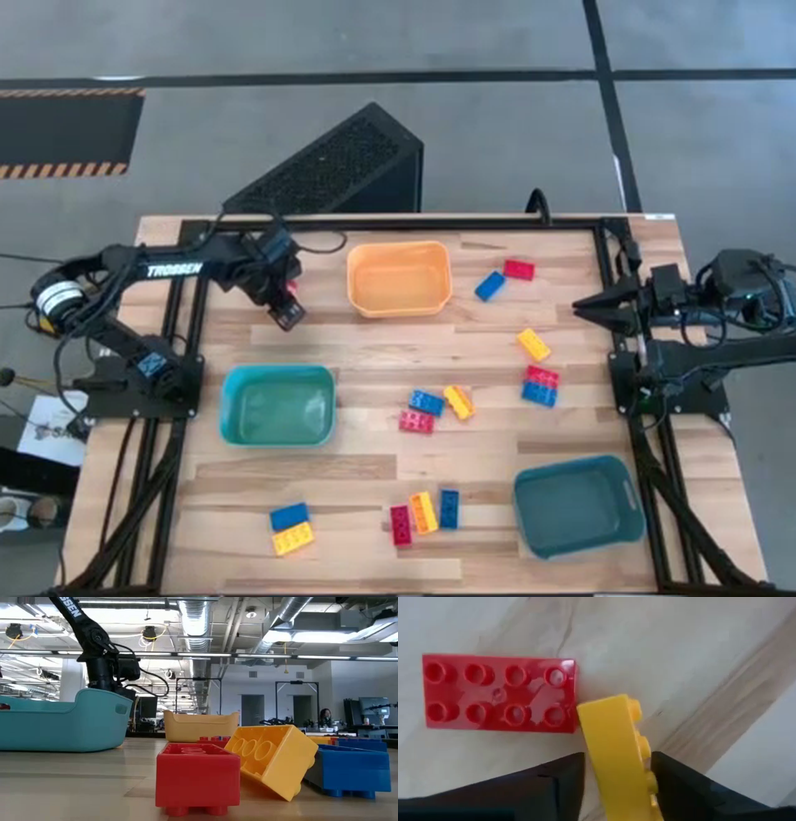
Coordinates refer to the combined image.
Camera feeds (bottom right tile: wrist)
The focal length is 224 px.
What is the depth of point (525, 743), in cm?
11.0
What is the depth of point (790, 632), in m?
0.104
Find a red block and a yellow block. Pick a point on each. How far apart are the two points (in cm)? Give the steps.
Red block: at (499, 693), depth ≈ 9.2 cm
Yellow block: at (618, 763), depth ≈ 8.6 cm
Difference across the image ≈ 5.6 cm
Depth difference = 9.2 − 8.6 = 0.6 cm
Total distance = √(difference across the image² + depth difference²) = √(5.6² + 0.6²) = 5.6 cm
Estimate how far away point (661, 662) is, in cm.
10.6
